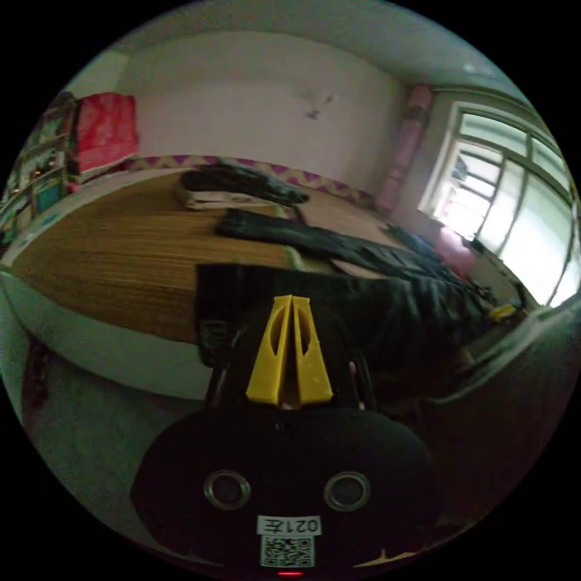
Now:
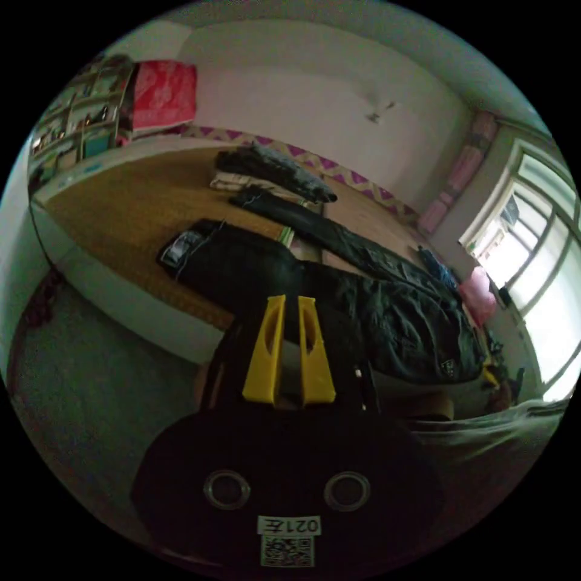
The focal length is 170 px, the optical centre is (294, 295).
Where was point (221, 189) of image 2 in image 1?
[200, 209]
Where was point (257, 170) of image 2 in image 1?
[229, 184]
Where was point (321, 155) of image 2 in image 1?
[270, 162]
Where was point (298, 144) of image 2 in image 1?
[245, 157]
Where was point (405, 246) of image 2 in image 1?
[376, 228]
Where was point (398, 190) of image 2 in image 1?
[350, 179]
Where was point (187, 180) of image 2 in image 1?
[158, 208]
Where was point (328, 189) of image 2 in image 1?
[299, 191]
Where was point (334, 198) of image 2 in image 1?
[306, 198]
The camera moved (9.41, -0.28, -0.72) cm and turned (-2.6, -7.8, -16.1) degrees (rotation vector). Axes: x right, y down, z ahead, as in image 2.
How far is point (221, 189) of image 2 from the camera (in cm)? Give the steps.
Same point in image 1: (200, 209)
Lens distortion: too large to triangulate
Depth by eye ~ 48.3 cm
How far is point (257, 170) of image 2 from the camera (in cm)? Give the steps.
Same point in image 1: (229, 184)
Lens distortion: too large to triangulate
Depth by eye ~ 51.6 cm
